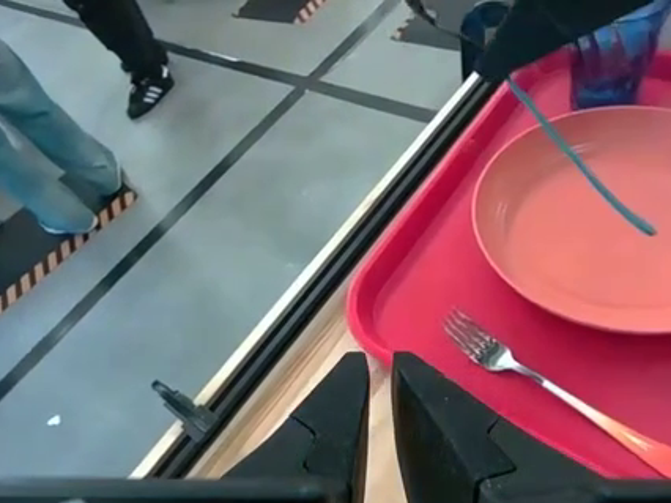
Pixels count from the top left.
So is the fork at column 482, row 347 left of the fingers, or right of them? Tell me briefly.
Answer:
Right, that's it.
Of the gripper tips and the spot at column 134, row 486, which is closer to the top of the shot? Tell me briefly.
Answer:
The gripper tips are nearer the top of the shot than the spot at column 134, row 486.
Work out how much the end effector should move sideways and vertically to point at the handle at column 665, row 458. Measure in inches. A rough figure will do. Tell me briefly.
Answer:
Translate 8 in to the right and 7 in down.
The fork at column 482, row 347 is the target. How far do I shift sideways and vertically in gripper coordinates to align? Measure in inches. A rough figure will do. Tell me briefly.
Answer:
Shift 4 in to the right and 5 in down.
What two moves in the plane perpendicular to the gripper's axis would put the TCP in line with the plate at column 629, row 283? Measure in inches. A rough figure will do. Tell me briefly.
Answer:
Move 9 in to the right and 3 in down.
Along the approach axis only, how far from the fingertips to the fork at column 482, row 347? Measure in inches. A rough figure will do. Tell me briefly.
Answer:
It's 11 in.
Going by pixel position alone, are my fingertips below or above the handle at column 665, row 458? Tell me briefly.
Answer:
The fingertips appear above the handle at column 665, row 458 in the image.
